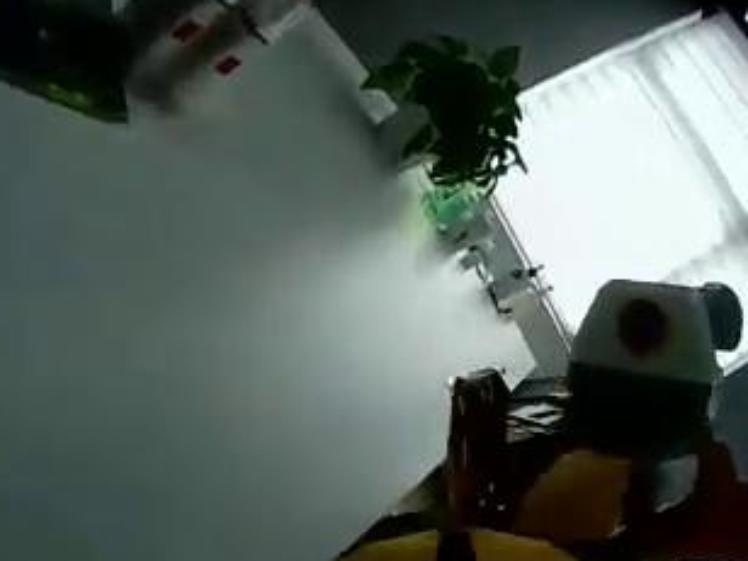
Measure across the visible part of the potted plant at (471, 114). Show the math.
Physical size ≈ 28.6 cm
Opposite edges: (392, 116), (519, 114)
Size in the image = √((519 − 392)² + (116 − 114)²) = 127 px
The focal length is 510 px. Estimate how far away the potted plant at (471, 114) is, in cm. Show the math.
Distance = focal length × physical size / size in the image = 510 × 28.6 / 127 = 114.9 cm
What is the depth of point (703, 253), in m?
2.32
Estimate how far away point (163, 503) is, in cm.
16.2
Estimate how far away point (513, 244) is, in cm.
251.3
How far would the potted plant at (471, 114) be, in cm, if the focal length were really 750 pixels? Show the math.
Distance = focal length × physical size / size in the image = 750 × 28.6 / 127 = 168.9 cm
